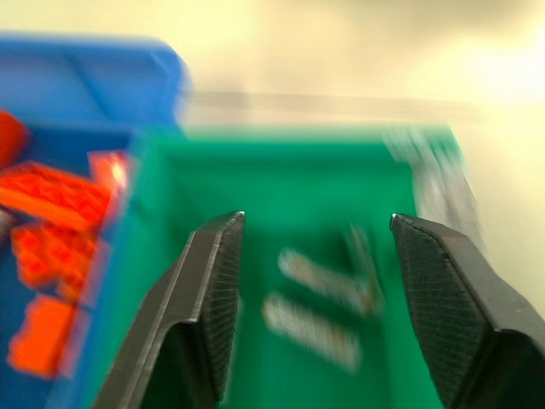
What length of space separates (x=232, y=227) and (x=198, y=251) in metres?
0.018

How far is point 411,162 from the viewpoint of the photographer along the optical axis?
12.6 centimetres

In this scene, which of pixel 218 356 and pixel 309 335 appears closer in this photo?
pixel 218 356

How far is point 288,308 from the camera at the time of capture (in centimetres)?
18.2

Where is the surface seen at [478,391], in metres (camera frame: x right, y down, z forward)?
(0.038, 0.034, 0.060)

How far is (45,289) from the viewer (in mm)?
193

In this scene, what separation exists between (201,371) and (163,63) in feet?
0.567

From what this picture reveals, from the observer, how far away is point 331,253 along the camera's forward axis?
19.0 cm

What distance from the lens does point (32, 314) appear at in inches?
6.84

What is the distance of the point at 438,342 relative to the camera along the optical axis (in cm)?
7.1

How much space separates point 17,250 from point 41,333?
0.055m

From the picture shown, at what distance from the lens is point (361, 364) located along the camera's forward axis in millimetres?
168

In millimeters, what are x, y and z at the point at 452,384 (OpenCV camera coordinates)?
(36, 36, 65)

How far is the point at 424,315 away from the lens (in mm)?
78

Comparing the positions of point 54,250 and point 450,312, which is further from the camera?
point 54,250

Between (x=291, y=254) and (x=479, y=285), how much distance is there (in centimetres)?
13.5
